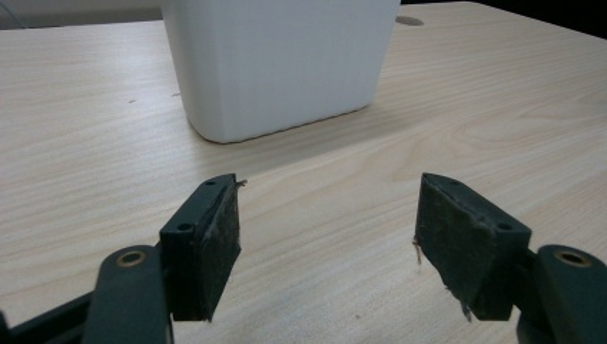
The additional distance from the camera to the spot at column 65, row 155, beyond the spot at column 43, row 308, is 66 mm.
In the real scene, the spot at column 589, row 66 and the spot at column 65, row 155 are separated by 543 mm, point to point.
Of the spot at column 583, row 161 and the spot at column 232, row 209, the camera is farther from the spot at column 583, row 161.
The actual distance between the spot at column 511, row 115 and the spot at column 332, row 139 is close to 169 mm.
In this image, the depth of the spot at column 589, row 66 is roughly 379 mm.
